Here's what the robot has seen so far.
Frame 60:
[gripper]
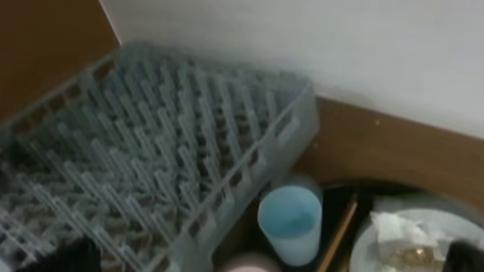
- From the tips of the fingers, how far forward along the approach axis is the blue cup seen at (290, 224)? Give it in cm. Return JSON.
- {"estimate_cm": 28.3}
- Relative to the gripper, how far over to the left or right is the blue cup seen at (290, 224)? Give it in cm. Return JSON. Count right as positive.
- {"right_cm": 2.3}
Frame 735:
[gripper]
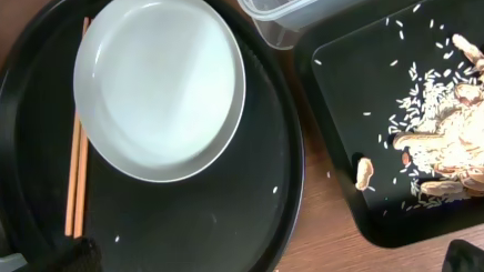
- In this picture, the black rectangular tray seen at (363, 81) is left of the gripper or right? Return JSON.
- {"estimate": "right"}
